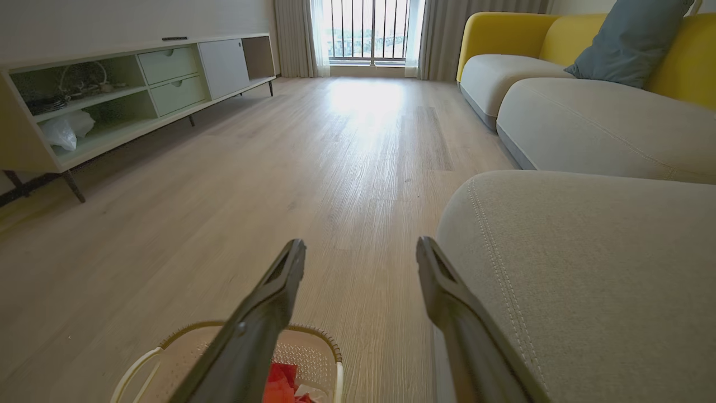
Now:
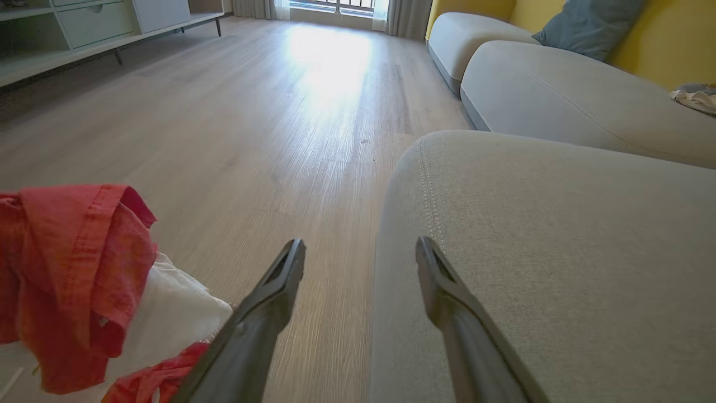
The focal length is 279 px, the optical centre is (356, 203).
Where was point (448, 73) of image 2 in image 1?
[483, 110]
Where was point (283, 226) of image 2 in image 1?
[341, 260]
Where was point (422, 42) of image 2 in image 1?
[453, 84]
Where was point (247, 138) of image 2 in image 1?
[303, 184]
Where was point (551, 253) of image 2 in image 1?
[601, 274]
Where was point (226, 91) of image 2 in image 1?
[281, 143]
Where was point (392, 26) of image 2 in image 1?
[424, 72]
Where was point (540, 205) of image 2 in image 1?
[588, 234]
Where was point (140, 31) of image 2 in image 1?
[210, 98]
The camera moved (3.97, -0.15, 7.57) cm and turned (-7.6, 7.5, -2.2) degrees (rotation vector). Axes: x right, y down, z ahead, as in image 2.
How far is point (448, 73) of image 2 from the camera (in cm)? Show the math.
In image 1: (483, 110)
Lens distortion: small
Corrected for the turn = (483, 110) rotated by (7.6, -7.5, 2.2) degrees = (451, 77)
Disparity in y = 77 − 73 = 4 px, too small to triangulate
Depth ≈ 168.6 cm
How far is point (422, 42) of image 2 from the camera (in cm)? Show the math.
In image 1: (453, 84)
Lens distortion: small
Corrected for the turn = (453, 84) rotated by (7.6, -7.5, 2.2) degrees = (424, 46)
Disparity in y = 46 − 42 = 4 px, too small to triangulate
Depth ≈ 295.8 cm
